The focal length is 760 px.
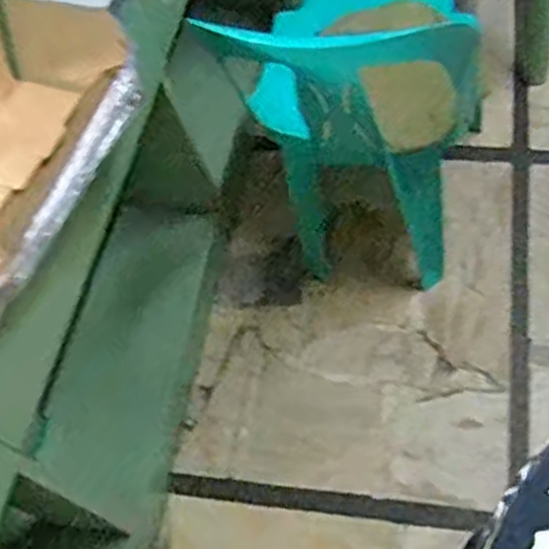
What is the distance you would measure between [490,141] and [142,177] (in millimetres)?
732

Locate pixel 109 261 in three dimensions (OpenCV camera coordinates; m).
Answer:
(-0.305, -0.033, 1.487)

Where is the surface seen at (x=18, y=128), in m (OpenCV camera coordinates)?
(-0.277, -0.162, 0.846)

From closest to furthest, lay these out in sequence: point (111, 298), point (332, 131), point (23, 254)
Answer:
1. point (23, 254)
2. point (332, 131)
3. point (111, 298)

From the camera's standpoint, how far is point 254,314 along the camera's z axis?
1.55 meters

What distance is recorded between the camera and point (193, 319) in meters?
1.53

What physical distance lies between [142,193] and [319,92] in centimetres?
63.4

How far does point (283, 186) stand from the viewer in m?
1.56

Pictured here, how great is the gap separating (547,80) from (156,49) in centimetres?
91.9

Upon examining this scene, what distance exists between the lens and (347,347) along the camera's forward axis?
149.6 centimetres

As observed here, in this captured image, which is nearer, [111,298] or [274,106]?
[274,106]

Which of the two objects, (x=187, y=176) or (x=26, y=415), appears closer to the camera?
(x=26, y=415)

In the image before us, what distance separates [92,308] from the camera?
1.46 m

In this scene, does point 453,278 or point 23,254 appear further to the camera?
point 453,278

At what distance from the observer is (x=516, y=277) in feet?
4.77

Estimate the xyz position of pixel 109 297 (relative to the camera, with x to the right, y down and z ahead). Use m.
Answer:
(-0.300, 0.033, 1.477)

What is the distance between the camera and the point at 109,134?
2.800ft

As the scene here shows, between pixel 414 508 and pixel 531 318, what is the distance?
0.39m

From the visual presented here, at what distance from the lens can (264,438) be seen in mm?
1424

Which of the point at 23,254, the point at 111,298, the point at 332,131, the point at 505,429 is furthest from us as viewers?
the point at 111,298

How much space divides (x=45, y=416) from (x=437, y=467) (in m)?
0.66

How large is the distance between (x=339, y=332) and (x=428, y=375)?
19.4 centimetres

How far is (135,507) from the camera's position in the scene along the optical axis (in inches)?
55.27
